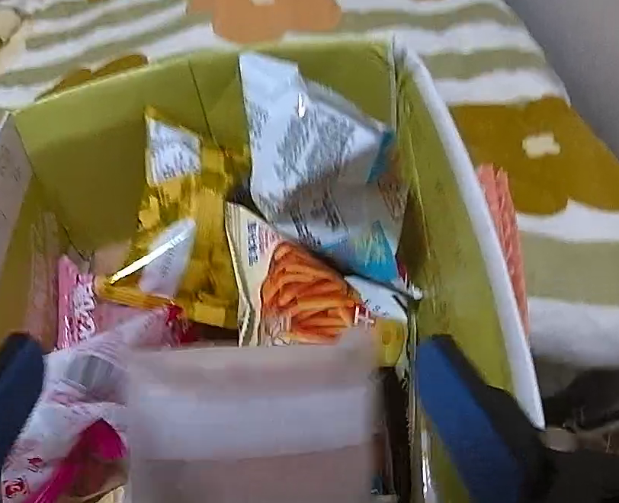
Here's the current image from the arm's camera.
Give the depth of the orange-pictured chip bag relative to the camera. 21.5 centimetres
